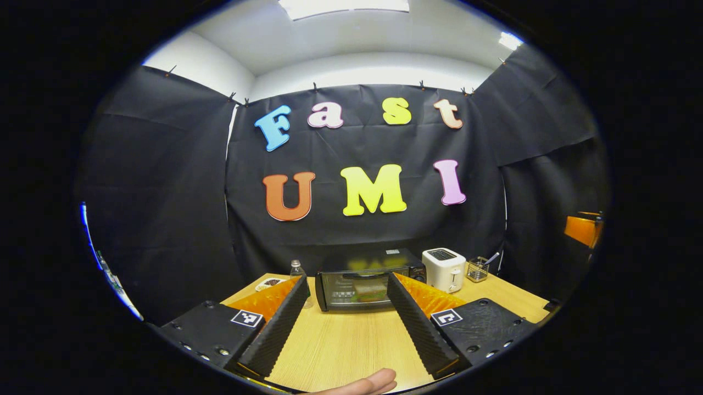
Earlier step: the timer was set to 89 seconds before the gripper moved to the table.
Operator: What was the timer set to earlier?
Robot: 89 seconds
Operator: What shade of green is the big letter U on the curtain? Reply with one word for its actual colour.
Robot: Brown
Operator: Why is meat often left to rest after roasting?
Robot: So it keeps its juices
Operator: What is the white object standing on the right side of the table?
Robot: A toaster
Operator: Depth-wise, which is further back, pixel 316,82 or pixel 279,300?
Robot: pixel 316,82
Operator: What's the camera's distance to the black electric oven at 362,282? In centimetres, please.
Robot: about 46.3 centimetres
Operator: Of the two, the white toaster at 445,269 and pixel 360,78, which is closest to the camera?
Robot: the white toaster at 445,269
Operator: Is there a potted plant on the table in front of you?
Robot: No
